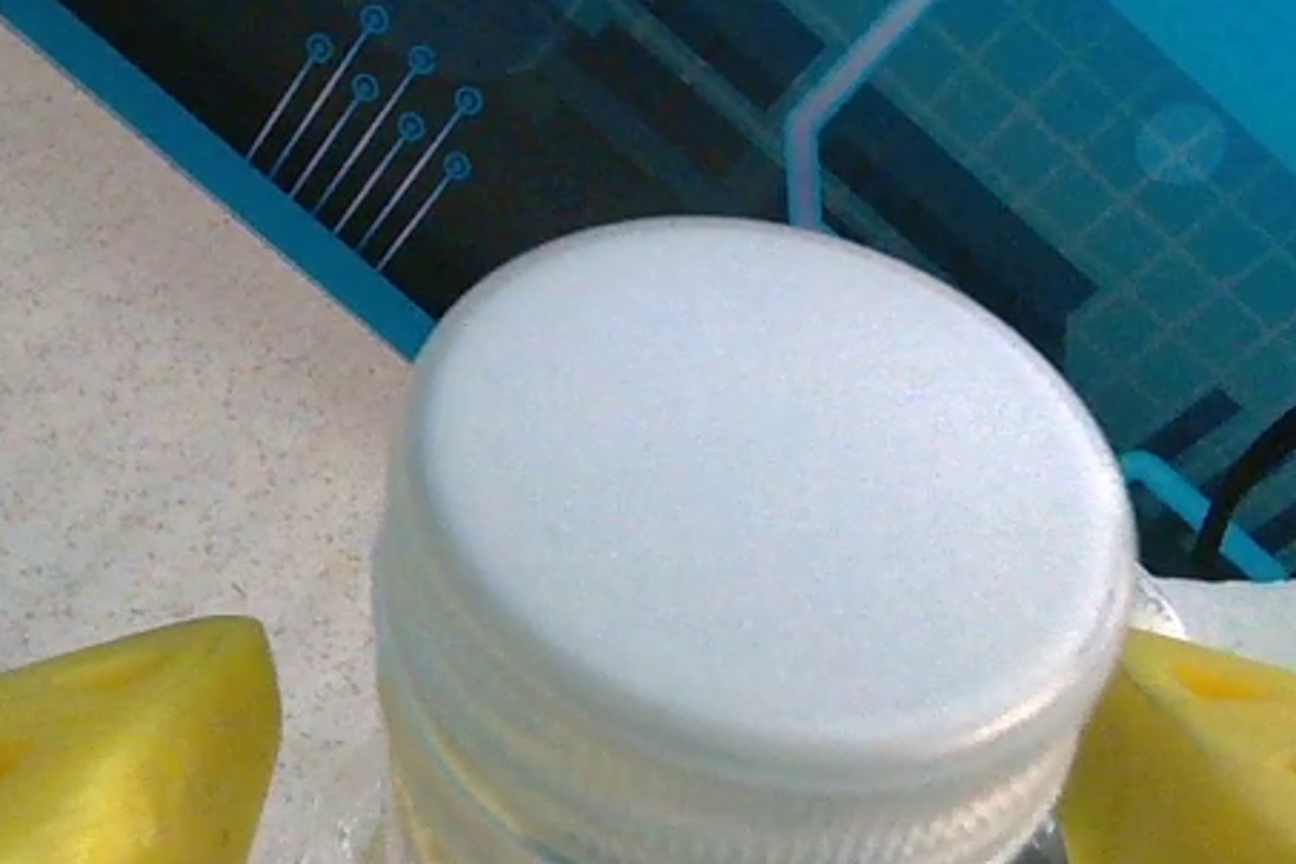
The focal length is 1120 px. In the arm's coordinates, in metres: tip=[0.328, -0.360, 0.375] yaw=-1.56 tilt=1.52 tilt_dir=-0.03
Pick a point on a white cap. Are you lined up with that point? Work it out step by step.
White cap: pixel (759, 473)
Spot straight below the gripper: below the picture
Error right in the picture ~ -0.018 m
Error up in the picture ~ -0.019 m, ignoring height (the point only appears above the landing spot because of the viewpoint)
Picture right, in the arm's axes = (cos(yaw), sin(yaw)) = (cos(-1.56), sin(-1.56)) = (0.011, -1.000)
Picture up, in the arm's axes = (-sin(yaw), cos(yaw)) = (1.000, 0.011)
Move = error right * picture right + error up * picture up = -0.018 * (0.011, -1.000) + (-0.019) * (1.000, 0.011) = (-0.019, 0.018) m
New position = tip + move = (0.328, -0.360) + (-0.019, 0.018) = (0.309, -0.342) m
Length of the move = sqrt((-0.019)**2 + 0.018**2) = 0.026 m
Lined up (within 0.02 m)? 0.026 >= 0.02, so no
